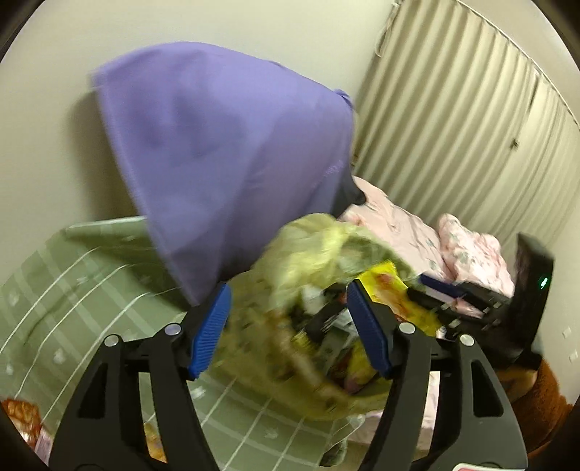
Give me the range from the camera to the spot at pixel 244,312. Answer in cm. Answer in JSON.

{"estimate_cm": 22.0}

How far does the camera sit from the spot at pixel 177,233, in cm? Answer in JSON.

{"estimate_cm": 20.8}

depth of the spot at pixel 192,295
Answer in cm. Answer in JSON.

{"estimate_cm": 25.4}

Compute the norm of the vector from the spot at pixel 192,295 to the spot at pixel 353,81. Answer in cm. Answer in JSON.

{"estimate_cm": 146.2}

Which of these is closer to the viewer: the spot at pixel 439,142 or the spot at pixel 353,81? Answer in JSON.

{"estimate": "spot at pixel 353,81"}

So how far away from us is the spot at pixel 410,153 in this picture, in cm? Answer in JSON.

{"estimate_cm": 154.3}

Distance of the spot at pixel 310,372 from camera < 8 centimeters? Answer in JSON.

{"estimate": false}

